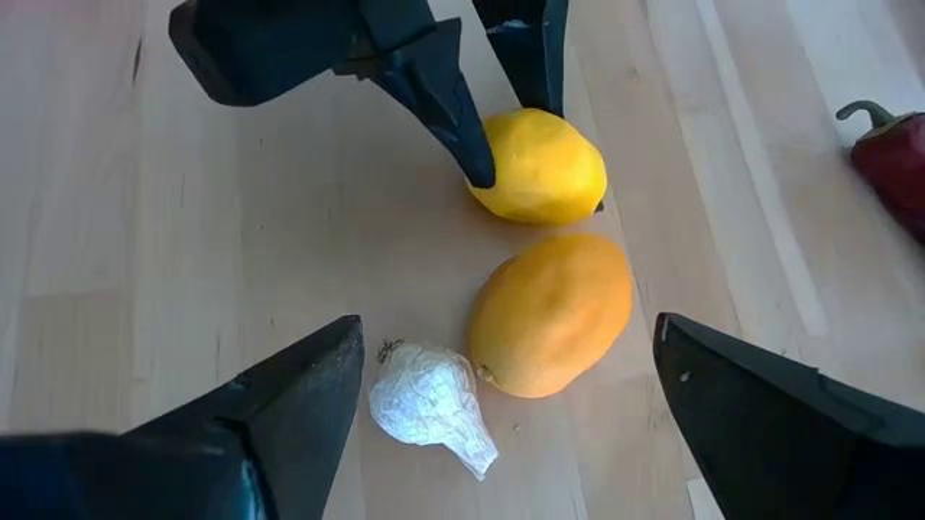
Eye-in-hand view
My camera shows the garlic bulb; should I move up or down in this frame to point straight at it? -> Down
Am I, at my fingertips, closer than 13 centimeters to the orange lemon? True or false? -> True
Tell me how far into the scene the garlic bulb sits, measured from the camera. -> About 17.4 centimeters
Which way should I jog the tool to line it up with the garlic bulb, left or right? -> Left
